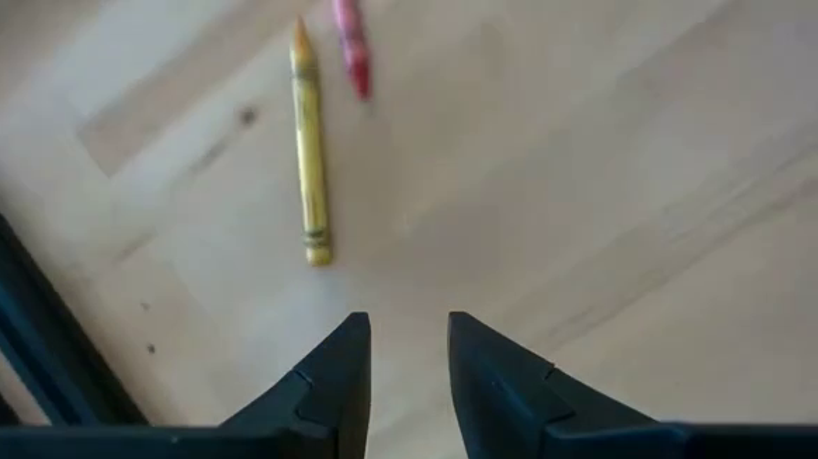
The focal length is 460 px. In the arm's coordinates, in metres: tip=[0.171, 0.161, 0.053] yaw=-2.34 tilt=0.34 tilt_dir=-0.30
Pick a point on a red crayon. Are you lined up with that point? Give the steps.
Red crayon: pixel (360, 55)
Spot straight below the gripper: (426, 297)
Error right in the image ≈ -0.023 m
Error up in the image ≈ 0.090 m
Image right, in the arm's axes = (cos(yaw), sin(yaw)) = (cos(-2.34), sin(-2.34)) = (-0.696, -0.718)
Image up, in the arm's axes = (-sin(yaw), cos(yaw)) = (0.718, -0.696)
Move = error right * image right + error up * image up = -0.023 * (-0.696, -0.718) + 0.090 * (0.718, -0.696) = (0.081, -0.046) m
Target = tip + move = (0.171, 0.161) + (0.081, -0.046) = (0.252, 0.115) m
Length of the move = sqrt(0.081^2 + (-0.046)^2) = 0.093 m
Lined up (within 0.02 m)? 0.093 >= 0.02, so no
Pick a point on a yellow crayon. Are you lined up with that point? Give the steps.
Yellow crayon: pixel (316, 237)
Spot straight below the gripper: (426, 297)
Error right in the image ≈ -0.041 m
Error up in the image ≈ 0.023 m
Image right, in the arm's axes = (cos(yaw), sin(yaw)) = (cos(-2.34), sin(-2.34)) = (-0.696, -0.718)
Image up, in the arm's axes = (-sin(yaw), cos(yaw)) = (0.718, -0.696)
Move = error right * image right + error up * image up = -0.041 * (-0.696, -0.718) + 0.023 * (0.718, -0.696) = (0.045, 0.013) m
Target = tip + move = (0.171, 0.161) + (0.045, 0.013) = (0.216, 0.174) m
Length of the move = sqrt(0.045^2 + 0.013^2) = 0.047 m
Lined up (within 0.02 m)? 0.047 >= 0.02, so no
